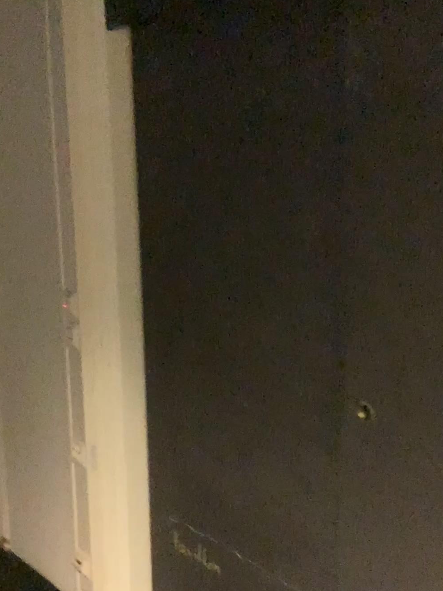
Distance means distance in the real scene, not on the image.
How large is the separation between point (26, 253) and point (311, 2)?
1580 millimetres

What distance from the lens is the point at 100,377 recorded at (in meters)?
2.32

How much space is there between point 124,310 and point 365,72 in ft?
3.64

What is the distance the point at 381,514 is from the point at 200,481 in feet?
2.38

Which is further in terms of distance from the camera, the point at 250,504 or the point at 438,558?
the point at 250,504

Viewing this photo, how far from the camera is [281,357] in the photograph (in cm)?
180

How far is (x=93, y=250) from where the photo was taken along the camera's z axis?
2274 mm

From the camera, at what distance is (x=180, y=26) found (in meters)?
1.99

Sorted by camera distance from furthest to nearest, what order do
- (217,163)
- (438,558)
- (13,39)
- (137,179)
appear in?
(13,39), (137,179), (217,163), (438,558)

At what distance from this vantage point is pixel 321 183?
5.34 ft

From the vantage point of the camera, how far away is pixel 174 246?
213 centimetres

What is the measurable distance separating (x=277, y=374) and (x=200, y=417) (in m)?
0.38

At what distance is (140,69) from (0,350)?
143 centimetres

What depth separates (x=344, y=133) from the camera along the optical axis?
155cm

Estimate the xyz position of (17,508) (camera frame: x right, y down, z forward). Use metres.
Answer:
(-0.89, 0.92, 3.11)

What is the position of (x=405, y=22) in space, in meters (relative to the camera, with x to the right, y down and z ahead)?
(0.35, -0.52, 1.39)

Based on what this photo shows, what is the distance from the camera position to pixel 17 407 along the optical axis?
300 centimetres

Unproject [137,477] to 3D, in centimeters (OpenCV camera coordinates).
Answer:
(-28, 60, 235)

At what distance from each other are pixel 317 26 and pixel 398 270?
57 centimetres

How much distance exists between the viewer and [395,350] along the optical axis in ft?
4.88

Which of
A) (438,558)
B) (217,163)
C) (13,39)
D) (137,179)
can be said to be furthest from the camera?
(13,39)

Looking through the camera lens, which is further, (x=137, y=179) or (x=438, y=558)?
(x=137, y=179)
